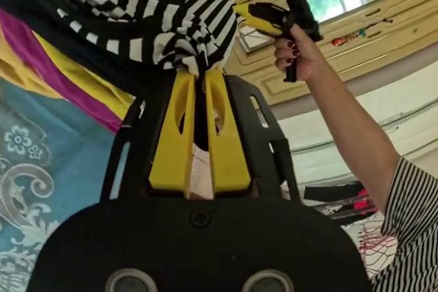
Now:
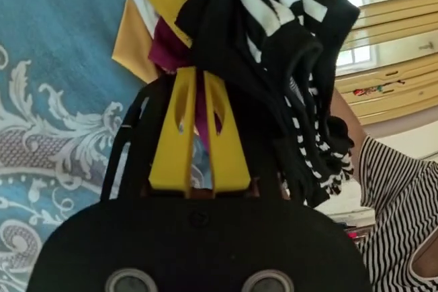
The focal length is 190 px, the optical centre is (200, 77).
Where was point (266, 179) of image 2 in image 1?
on the gripper
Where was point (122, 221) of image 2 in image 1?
on the gripper
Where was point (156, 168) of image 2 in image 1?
on the gripper
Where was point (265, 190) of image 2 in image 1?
on the gripper
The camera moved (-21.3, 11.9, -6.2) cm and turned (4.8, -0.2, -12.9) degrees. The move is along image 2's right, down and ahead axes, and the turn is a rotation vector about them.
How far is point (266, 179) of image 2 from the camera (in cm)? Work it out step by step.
In image 1: it moves with the camera, so can't triangulate
Depth by eye ≈ 6.2 cm
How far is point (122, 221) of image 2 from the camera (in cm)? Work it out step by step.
In image 1: it moves with the camera, so can't triangulate
Depth by eye ≈ 4.5 cm
